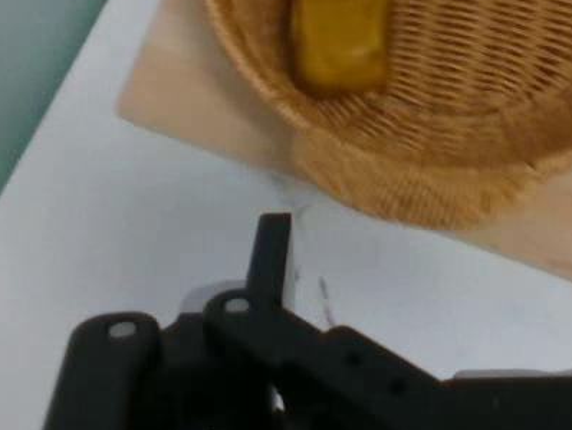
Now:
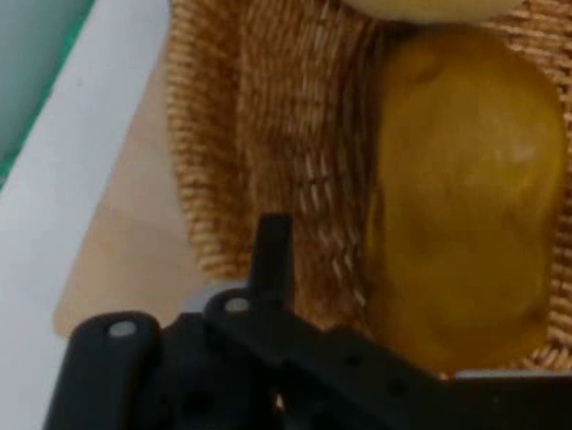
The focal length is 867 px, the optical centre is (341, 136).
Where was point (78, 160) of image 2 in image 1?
[129, 29]
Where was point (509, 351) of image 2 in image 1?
[364, 73]
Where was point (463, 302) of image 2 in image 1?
[340, 44]
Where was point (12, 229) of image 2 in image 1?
[89, 70]
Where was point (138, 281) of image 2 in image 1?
[167, 89]
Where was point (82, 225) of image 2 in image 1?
[132, 64]
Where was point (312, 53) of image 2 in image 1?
out of view
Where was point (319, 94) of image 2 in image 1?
out of view
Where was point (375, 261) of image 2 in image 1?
[297, 30]
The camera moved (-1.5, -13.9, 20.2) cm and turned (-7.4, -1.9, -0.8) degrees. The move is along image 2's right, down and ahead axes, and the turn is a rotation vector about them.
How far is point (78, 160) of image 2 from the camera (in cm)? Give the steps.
In image 1: (129, 29)
Lens distortion: small
With the camera's turn undone = (129, 29) rotated by (7.4, 1.9, 0.8) degrees = (157, -89)
Parallax in y = -89 − 160 = -249 px
Pixels from centre = -89 − 136 = -225 px
Depth = (focal length × move down − pixels from centre × move ahead) / parallax = (867 × (-13.9) − (-225) × 20.2) / (-249) = (-12051.3 − (-4545)) / (-249) = -7506.3 / (-249) = 30.1 cm
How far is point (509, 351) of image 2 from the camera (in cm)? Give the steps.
In image 1: (364, 73)
Lens distortion: small
With the camera's turn undone = (364, 73) rotated by (7.4, 1.9, 0.8) degrees = (395, -41)
Parallax in y = -41 − 351 = -392 px
Pixels from centre = -41 − 136 = -177 px
Depth = (focal length × move down − pixels from centre × move ahead) / parallax = (867 × (-13.9) − (-177) × 20.2) / (-392) = (-12051.3 − (-3575.4)) / (-392) = -8475.9 / (-392) = 21.6 cm
